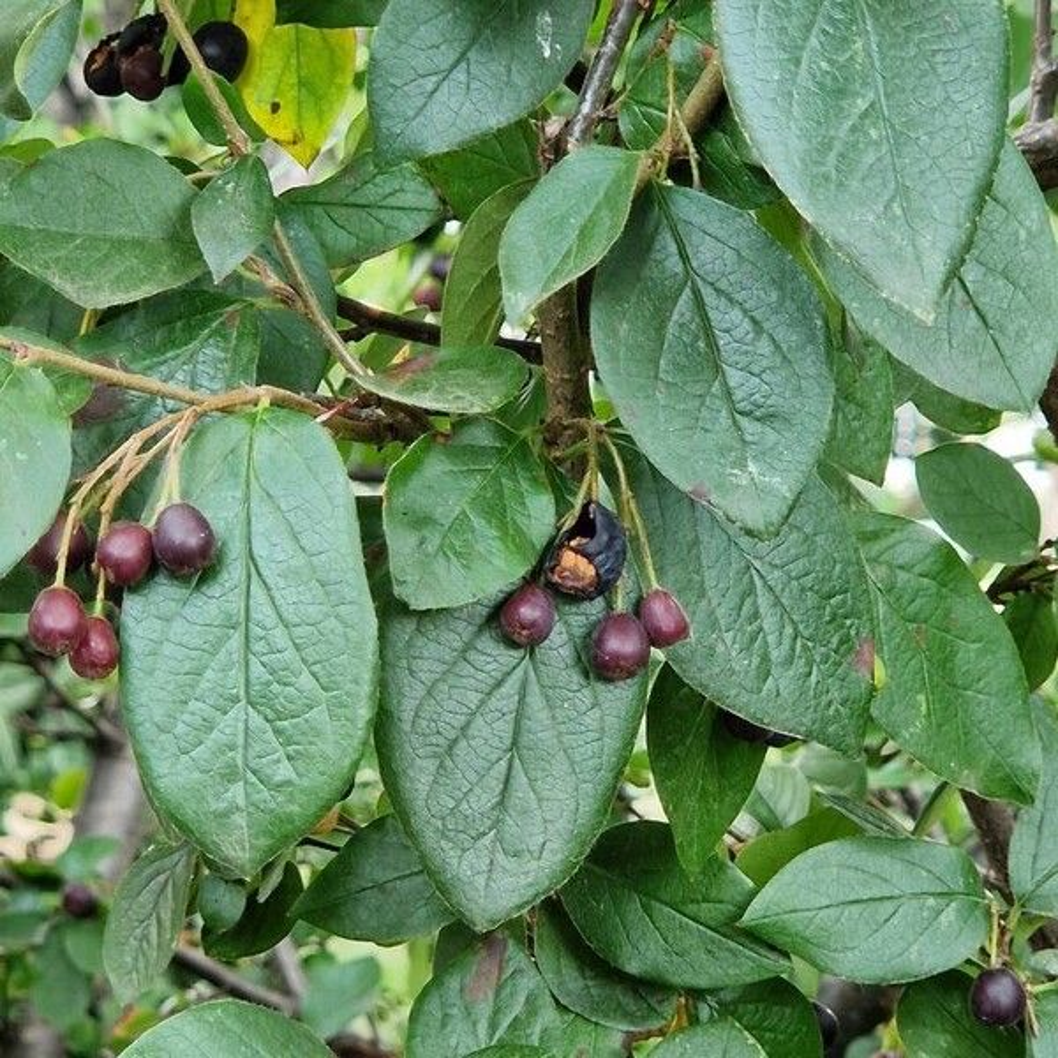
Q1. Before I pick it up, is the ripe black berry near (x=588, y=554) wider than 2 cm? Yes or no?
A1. no

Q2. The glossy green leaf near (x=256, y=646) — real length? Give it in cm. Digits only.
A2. 5.8

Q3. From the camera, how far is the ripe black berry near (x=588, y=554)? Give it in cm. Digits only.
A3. 30.6

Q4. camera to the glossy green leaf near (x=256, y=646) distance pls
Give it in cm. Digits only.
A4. 28.8

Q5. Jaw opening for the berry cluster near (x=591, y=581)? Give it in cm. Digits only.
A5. 2.0

